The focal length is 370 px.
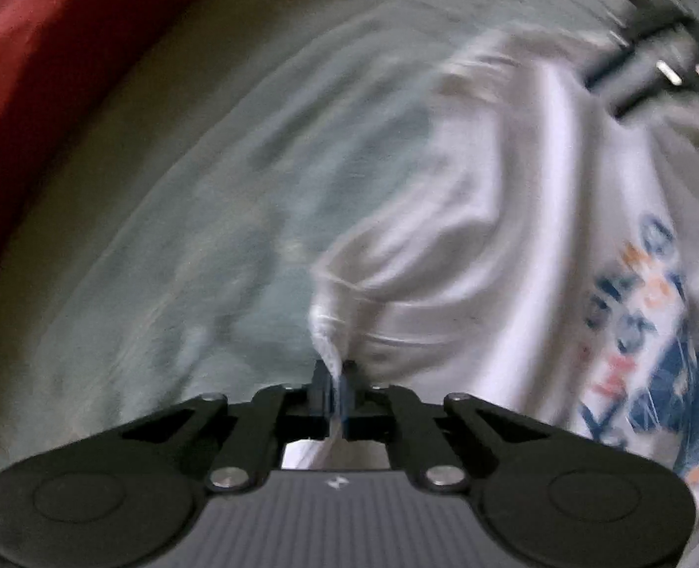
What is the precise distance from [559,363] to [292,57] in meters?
0.24

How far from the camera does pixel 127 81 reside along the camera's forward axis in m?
0.22

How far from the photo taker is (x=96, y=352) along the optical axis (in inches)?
6.75

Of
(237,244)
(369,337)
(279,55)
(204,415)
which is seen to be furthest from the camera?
(279,55)

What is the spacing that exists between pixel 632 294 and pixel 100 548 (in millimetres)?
231

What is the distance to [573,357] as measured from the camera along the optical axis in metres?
0.15

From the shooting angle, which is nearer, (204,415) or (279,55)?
(204,415)

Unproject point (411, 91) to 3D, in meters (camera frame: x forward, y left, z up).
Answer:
(0.203, -0.039, 0.117)

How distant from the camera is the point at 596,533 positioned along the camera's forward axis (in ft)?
0.13

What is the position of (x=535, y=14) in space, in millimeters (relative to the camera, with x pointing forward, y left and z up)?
(235, -171, 242)

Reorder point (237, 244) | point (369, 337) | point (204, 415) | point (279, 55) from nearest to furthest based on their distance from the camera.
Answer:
1. point (204, 415)
2. point (369, 337)
3. point (237, 244)
4. point (279, 55)

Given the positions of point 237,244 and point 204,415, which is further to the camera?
point 237,244

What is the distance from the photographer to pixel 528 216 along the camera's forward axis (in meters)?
0.18

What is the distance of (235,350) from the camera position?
0.17m

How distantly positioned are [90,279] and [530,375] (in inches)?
9.47

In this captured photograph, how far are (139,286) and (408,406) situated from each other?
0.16m

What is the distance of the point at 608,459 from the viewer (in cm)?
5.6

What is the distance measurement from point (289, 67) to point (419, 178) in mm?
119

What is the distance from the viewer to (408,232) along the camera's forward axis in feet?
0.56

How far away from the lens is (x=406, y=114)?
0.650 ft

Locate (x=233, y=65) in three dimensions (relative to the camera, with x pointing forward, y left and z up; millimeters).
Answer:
(217, 79, 152)

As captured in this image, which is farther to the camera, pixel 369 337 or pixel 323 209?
pixel 323 209

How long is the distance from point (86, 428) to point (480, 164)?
0.27m
